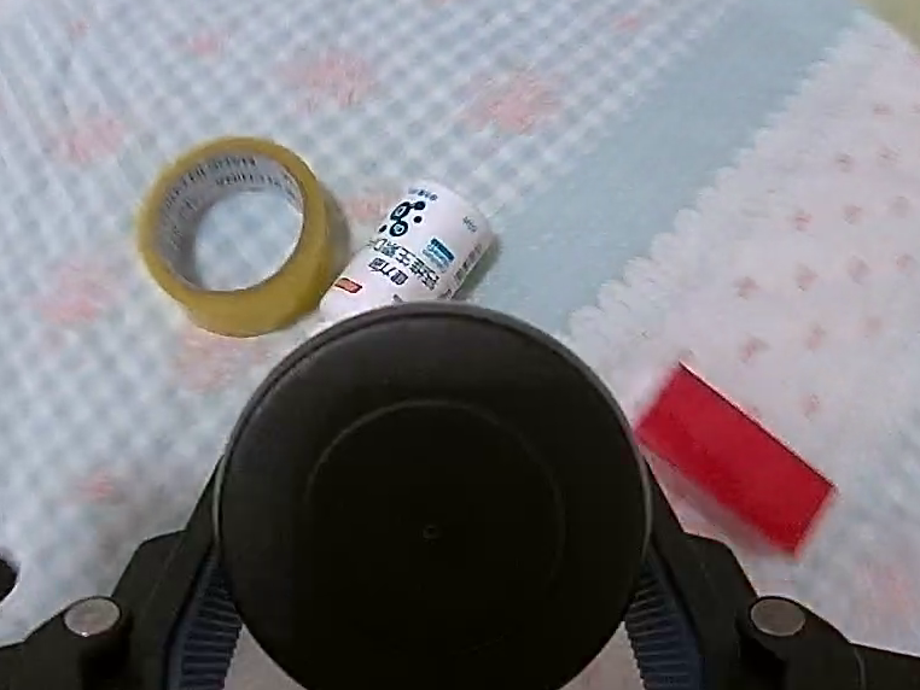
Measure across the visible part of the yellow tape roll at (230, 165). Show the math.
Actual size ≈ 9.0 cm
Edges: (175, 300), (311, 170)
Size in the image = sqrt((311 - 175)^2 + (300 - 170)^2) = 188 px
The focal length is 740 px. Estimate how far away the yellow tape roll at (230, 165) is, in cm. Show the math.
Distance = focal length * actual size / size in the image = 740 * 9.0 / 188 = 35.4 cm
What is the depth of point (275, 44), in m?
0.43
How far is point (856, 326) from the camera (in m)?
0.36
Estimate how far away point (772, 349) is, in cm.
35.9
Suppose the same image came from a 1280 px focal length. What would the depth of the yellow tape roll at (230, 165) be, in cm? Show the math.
Distance = focal length * actual size / size in the image = 1280 * 9.0 / 188 = 61.3 cm
